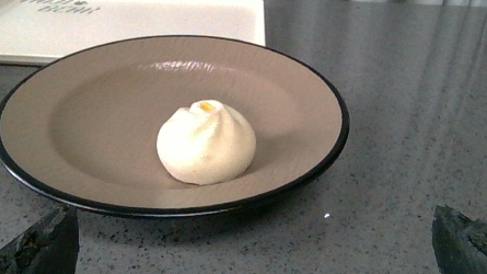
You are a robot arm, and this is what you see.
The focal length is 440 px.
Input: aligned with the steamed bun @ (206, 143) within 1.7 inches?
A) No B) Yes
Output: A)
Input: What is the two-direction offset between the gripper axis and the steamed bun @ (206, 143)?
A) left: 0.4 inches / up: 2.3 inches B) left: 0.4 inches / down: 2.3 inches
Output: B)
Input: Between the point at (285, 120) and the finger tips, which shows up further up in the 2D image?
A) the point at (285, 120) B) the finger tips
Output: A)
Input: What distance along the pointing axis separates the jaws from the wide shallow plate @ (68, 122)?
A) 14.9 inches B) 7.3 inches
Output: B)
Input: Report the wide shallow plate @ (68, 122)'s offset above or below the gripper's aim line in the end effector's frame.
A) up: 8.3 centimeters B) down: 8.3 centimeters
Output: B)
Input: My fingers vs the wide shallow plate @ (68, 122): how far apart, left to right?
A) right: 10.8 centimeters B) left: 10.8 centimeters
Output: B)
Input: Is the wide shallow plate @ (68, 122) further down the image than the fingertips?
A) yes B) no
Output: B)
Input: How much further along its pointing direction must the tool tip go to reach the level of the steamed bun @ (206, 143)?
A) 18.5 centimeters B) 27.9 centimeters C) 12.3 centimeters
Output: C)
